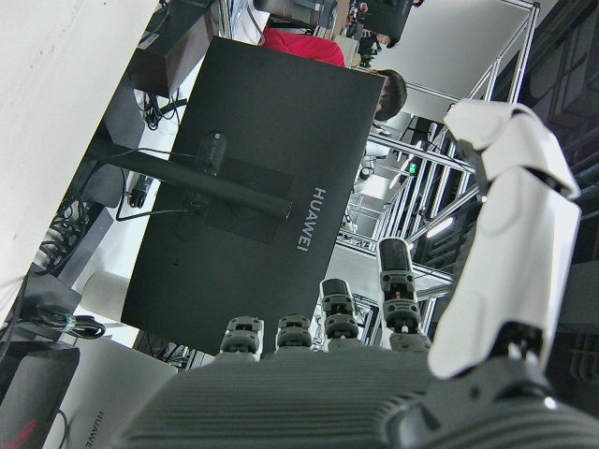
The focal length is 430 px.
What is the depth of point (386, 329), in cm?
19.7
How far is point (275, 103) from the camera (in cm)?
74.5
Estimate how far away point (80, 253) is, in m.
0.714
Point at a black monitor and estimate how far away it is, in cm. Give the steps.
Location: (292, 116)
Opposite edges: (204, 351), (296, 57)
Span in pixels = √((296 - 204)² + (351 - 57)²) = 308 px
True span ≈ 52.4 cm
Depth = focal length × true span / span in pixels = 430 × 52.4 / 308 = 73.2 cm
